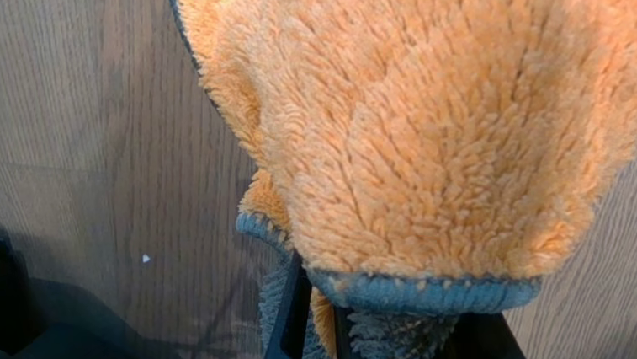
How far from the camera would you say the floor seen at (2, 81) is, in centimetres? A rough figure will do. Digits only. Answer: 44
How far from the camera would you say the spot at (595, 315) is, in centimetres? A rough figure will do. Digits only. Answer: 47
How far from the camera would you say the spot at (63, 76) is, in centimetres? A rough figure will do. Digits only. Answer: 44
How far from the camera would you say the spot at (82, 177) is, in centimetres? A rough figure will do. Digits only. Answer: 47
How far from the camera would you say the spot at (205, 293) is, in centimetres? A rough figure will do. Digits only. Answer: 50
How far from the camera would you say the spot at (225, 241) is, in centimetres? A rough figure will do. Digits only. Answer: 48
